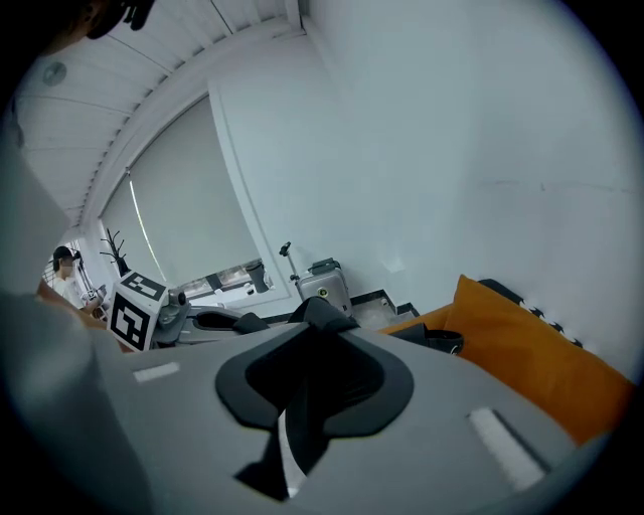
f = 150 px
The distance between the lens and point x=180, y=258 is 1.51 m.
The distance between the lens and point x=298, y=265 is 1.34 m.
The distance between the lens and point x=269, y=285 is 1.41 m.
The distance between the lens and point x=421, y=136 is 0.46 m.
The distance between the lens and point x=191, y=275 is 1.58 m.
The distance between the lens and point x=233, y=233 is 1.41 m.
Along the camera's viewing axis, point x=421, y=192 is 0.62 m out.
